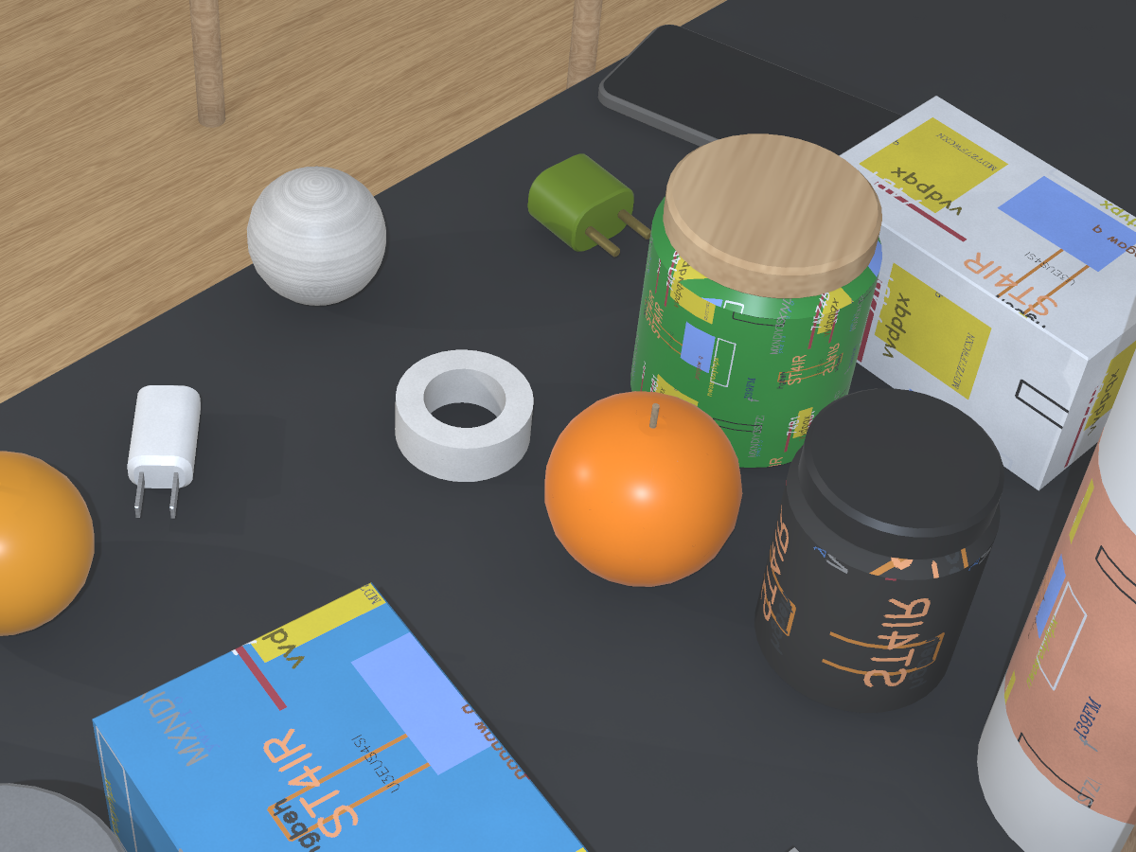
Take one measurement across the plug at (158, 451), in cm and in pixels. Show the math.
Physical span ≈ 2.4 cm
Edges: (130, 448), (194, 455)
Span in pixels = sqrt((194 - 130)^2 + (455 - 448)^2) = 64 px
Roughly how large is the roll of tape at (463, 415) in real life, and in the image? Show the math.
Physical span ≈ 5.2 cm
Edges: (396, 412), (531, 418)
Span in pixels = sqrt((531 - 396)^2 + (418 - 412)^2) = 135 px
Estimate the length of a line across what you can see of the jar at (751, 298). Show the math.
Physical span ≈ 8.5 cm
Edges: (645, 271), (864, 327)
Span in pixels = sqrt((864 - 645)^2 + (327 - 271)^2) = 226 px
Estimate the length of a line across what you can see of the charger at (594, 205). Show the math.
Physical span ≈ 3.5 cm
Edges: (565, 242), (616, 179)
Span in pixels = sqrt((616 - 565)^2 + (242 - 179)^2) = 81 px
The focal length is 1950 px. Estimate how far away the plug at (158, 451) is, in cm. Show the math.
Distance from the camera = focal length * physical span / span in pixels = 1950 * 2.4 / 64 = 73.1 cm
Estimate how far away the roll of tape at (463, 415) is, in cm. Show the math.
Distance from the camera = focal length * physical span / span in pixels = 1950 * 5.2 / 135 = 75.1 cm
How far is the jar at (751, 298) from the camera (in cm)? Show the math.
Distance from the camera = focal length * physical span / span in pixels = 1950 * 8.5 / 226 = 73.3 cm
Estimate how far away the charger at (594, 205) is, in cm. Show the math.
Distance from the camera = focal length * physical span / span in pixels = 1950 * 3.5 / 81 = 84.3 cm
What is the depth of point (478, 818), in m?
0.574
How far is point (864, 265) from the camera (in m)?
0.712
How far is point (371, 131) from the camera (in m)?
2.033
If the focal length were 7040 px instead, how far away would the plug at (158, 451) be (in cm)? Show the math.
Distance from the camera = focal length * physical span / span in pixels = 7040 * 2.4 / 64 = 264.0 cm
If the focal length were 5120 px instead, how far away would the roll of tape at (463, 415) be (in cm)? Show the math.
Distance from the camera = focal length * physical span / span in pixels = 5120 * 5.2 / 135 = 197.2 cm
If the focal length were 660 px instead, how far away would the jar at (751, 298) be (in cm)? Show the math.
Distance from the camera = focal length * physical span / span in pixels = 660 * 8.5 / 226 = 24.8 cm
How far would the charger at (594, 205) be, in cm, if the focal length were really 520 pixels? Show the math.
Distance from the camera = focal length * physical span / span in pixels = 520 * 3.5 / 81 = 22.5 cm
